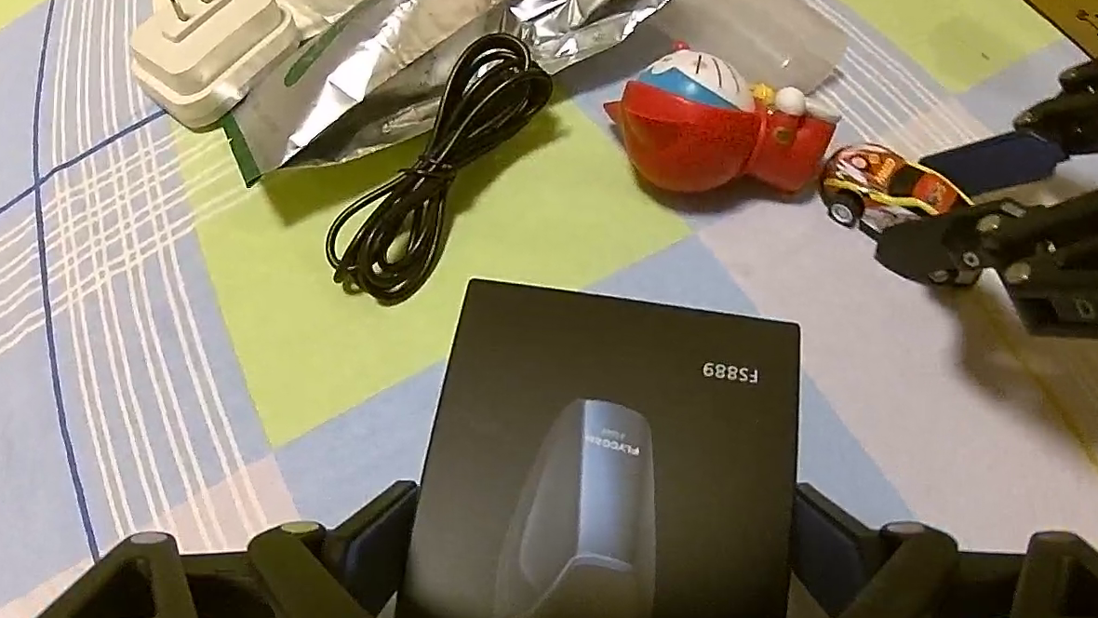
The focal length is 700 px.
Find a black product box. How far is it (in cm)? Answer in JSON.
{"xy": [601, 530], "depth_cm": 13.0}
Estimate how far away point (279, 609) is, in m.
0.075
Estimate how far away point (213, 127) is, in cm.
24.2
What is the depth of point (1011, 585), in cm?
8.1
